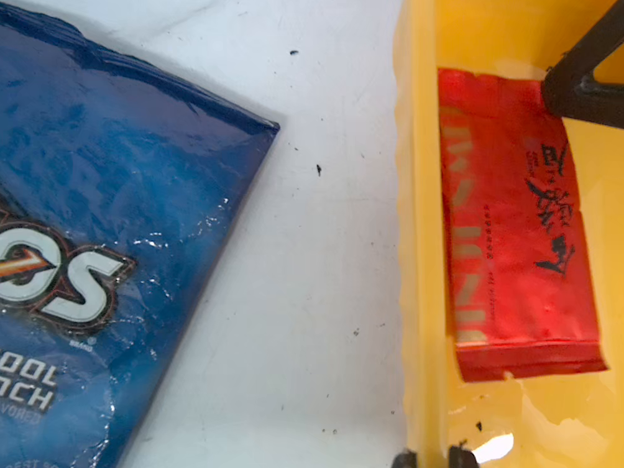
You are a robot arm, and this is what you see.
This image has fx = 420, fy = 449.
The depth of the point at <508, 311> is 12.6 centimetres.
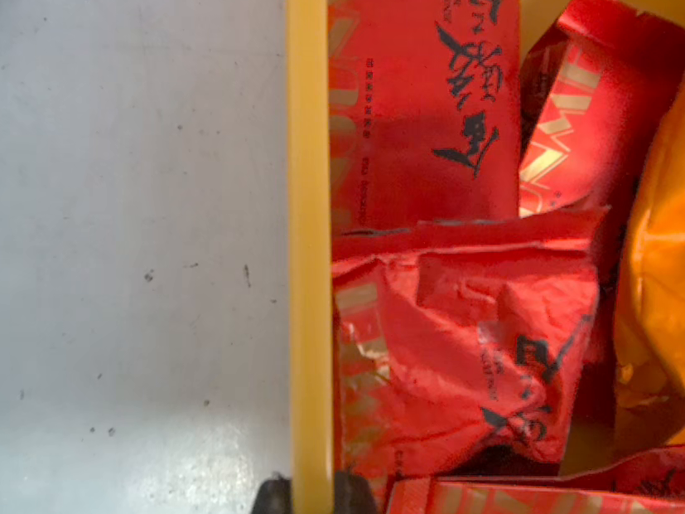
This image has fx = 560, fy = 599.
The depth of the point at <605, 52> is 14.6 centimetres.
